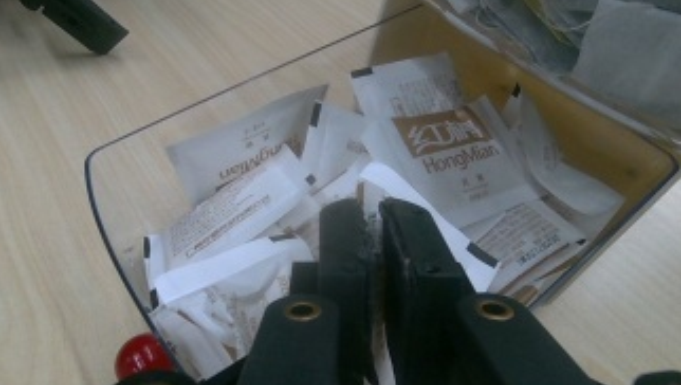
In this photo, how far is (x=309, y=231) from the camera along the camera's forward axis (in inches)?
6.16

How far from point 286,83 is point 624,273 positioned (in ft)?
0.640

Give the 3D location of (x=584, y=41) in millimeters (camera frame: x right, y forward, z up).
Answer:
(67, 128, 41)

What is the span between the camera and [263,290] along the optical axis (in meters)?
0.133

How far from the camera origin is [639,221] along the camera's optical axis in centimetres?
26.9

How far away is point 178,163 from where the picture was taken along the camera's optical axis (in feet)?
0.539

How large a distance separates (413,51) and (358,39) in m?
0.031

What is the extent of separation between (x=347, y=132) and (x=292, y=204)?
44 millimetres

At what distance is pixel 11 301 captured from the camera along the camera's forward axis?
164 millimetres

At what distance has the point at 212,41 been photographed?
0.305m

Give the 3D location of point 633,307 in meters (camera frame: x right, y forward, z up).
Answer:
(0.141, 0.223, -0.056)

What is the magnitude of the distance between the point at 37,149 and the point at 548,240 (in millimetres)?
228

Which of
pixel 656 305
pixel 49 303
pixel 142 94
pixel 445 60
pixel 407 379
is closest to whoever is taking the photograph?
pixel 407 379

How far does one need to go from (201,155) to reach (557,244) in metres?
0.133

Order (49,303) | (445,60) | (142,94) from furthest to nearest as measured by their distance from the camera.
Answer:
(142,94) → (445,60) → (49,303)

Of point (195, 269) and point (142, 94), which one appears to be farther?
point (142, 94)

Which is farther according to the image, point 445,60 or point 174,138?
point 445,60

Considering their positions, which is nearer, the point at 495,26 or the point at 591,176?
the point at 495,26

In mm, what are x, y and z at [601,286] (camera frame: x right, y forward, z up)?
(128, 228, -46)

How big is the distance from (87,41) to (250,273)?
20.6 cm

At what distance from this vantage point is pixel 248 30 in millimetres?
324

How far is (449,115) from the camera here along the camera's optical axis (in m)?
0.187

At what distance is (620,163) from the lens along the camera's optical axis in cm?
16.4
